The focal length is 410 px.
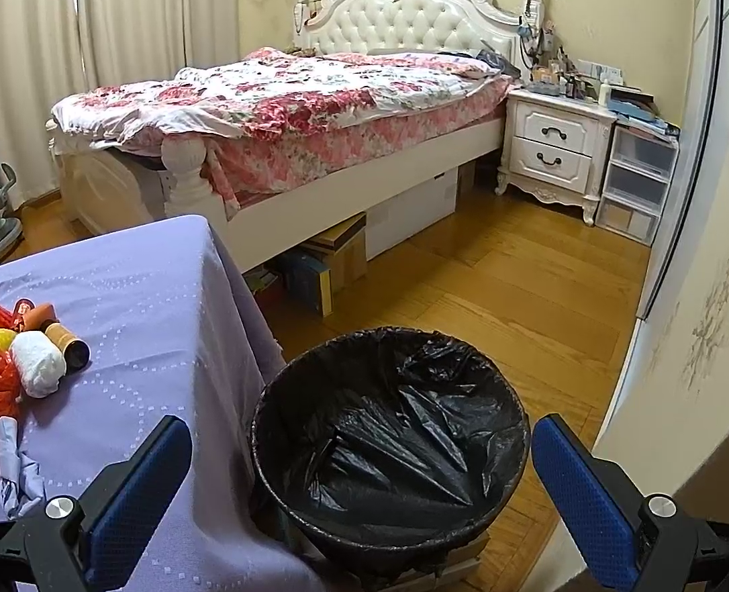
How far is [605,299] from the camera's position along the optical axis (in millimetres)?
1311

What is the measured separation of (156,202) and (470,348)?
90.3 centimetres

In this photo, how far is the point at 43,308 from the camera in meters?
0.288

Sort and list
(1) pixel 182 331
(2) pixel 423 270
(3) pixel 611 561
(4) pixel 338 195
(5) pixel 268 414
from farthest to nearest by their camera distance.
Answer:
(2) pixel 423 270
(4) pixel 338 195
(5) pixel 268 414
(1) pixel 182 331
(3) pixel 611 561

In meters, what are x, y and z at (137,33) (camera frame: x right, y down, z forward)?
(-1.651, -1.935, 2.246)

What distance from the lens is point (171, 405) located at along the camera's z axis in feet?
0.776

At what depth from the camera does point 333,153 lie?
107.9 centimetres

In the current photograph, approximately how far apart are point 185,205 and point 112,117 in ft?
1.658

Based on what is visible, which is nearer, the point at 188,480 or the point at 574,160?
the point at 188,480

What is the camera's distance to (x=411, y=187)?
4.888 feet

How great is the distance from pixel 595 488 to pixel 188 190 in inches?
33.22

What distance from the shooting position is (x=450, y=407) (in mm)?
442

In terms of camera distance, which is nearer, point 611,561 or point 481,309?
point 611,561

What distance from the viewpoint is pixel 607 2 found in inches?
57.82

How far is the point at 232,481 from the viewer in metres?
0.291

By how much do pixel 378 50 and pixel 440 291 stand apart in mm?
1895

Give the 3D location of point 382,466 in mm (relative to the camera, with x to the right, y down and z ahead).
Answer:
(20, 186, 426)

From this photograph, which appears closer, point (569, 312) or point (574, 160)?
point (569, 312)

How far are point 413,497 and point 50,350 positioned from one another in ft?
1.171

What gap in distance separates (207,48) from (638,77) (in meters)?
3.047

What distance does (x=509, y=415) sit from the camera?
38.8 centimetres

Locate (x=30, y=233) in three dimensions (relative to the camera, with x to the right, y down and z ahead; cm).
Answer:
(-204.5, -39.4, 191.1)

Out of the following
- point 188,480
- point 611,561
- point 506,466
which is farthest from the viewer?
point 506,466
